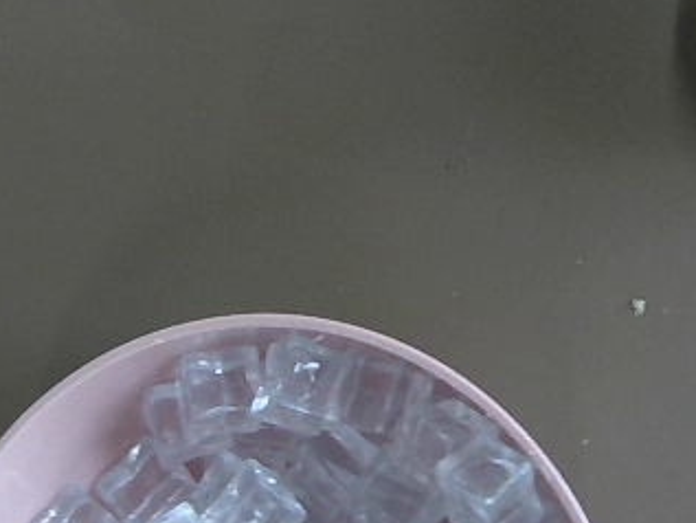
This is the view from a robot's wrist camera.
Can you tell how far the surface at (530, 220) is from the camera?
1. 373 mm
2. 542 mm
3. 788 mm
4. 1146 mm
1. 373 mm

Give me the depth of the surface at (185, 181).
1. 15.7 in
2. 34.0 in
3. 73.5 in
1. 15.7 in

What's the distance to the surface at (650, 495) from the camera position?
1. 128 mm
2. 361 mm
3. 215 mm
2. 361 mm

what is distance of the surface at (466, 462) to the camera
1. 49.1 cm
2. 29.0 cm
2. 29.0 cm

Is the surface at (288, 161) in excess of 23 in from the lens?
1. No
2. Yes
1. No

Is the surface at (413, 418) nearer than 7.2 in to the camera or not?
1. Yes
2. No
2. No

